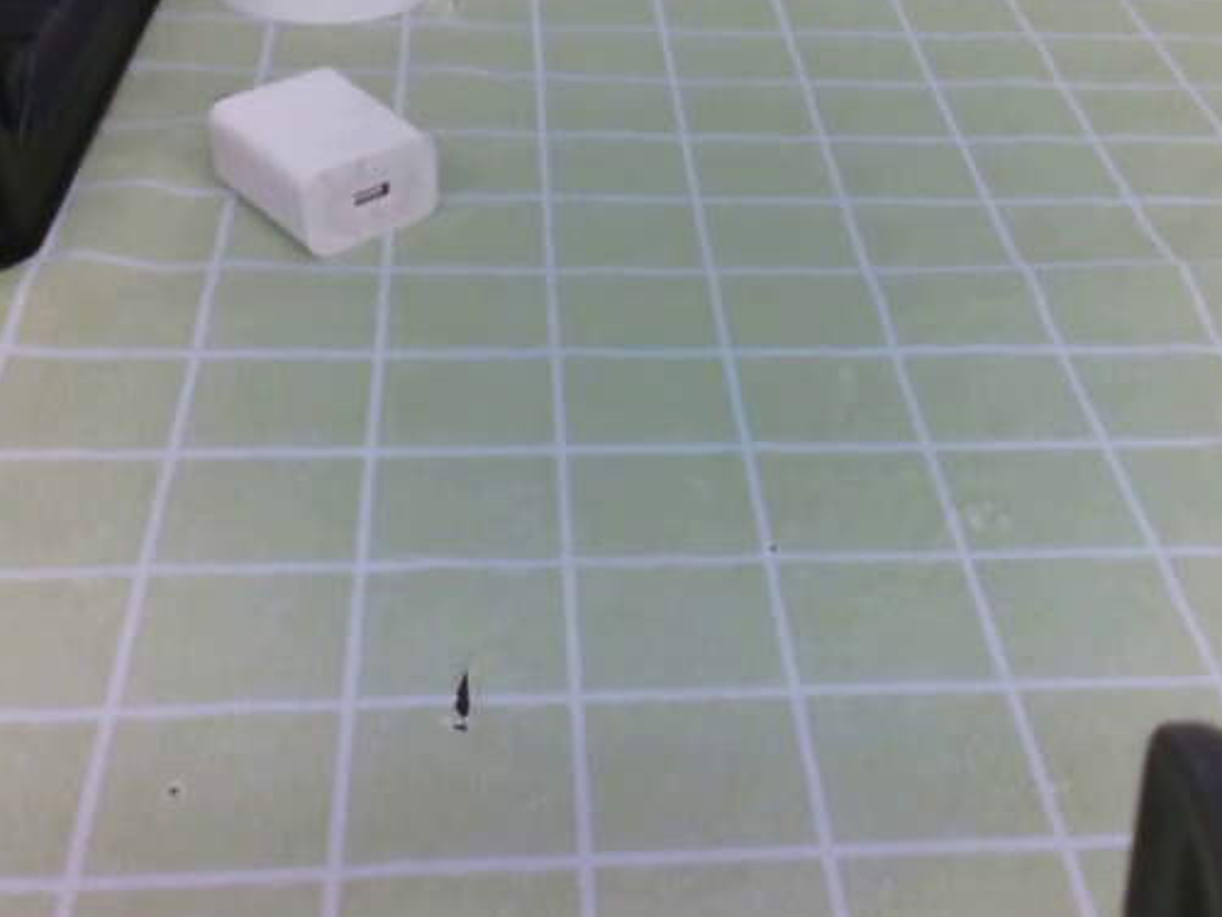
- Is the white cube located at (313, 152) too wide to grasp if the fingers open to 8 centimeters?
= nope
- right or left: to end up in the horizontal centre of the frame, which way does the white cube located at (313, 152) move?
= right
